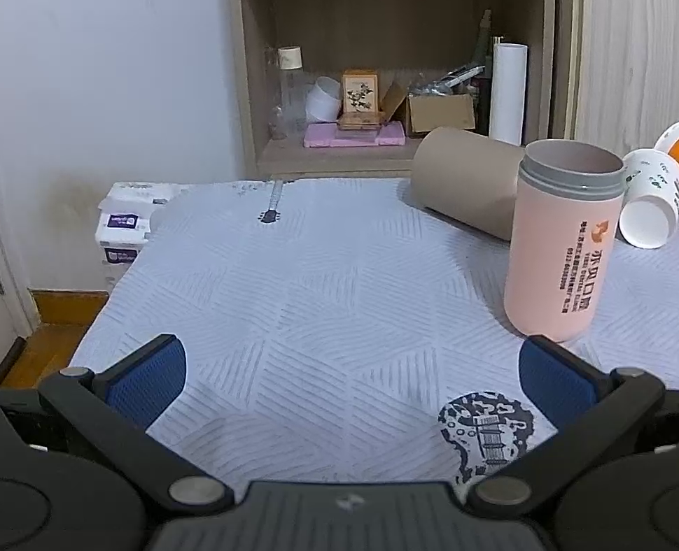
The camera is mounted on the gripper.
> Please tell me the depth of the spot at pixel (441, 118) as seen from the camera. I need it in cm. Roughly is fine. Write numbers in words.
Eighty-seven centimetres
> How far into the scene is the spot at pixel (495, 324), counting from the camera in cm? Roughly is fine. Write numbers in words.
Thirty-three centimetres
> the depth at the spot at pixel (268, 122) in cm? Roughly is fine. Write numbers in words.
Eighty-nine centimetres
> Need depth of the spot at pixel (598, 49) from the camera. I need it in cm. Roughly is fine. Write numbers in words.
Sixty-four centimetres
